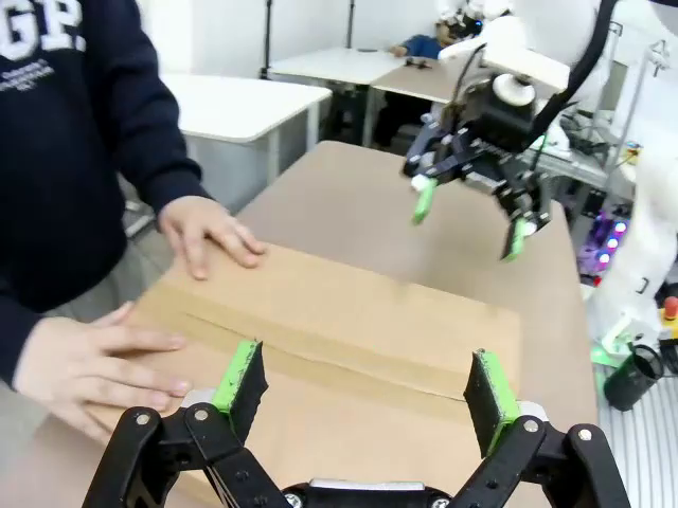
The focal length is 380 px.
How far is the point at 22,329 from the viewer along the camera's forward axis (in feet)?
0.79

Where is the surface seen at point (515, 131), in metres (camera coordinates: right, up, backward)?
(0.163, 0.118, -0.317)

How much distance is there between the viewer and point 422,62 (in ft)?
6.15

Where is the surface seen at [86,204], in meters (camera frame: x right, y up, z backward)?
(-0.370, 0.080, -0.474)

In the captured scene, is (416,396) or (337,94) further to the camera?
(337,94)

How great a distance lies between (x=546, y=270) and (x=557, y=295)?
59 mm

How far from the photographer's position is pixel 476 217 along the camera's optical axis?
68.7 cm

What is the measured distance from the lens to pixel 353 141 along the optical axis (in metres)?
2.76

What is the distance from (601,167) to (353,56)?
146.8 centimetres

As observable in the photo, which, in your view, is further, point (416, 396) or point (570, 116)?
point (570, 116)

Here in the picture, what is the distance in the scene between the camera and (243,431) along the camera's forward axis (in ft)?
0.37

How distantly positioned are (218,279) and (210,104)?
3.273 feet

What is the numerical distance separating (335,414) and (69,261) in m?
0.47

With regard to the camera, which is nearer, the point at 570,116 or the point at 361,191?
the point at 361,191

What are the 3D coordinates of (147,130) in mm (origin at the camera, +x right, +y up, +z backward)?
(-250, 168, -439)

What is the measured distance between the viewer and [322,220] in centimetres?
64.4

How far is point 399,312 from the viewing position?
0.35 m

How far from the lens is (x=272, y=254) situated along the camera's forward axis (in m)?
0.40

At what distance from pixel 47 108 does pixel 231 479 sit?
50.5 centimetres

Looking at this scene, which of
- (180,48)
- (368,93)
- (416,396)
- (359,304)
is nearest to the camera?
(416,396)

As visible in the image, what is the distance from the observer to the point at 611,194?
1661 millimetres

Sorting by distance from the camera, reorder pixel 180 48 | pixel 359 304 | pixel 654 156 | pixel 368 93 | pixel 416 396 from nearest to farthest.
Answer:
pixel 416 396, pixel 359 304, pixel 654 156, pixel 180 48, pixel 368 93

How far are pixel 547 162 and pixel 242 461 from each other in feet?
5.42
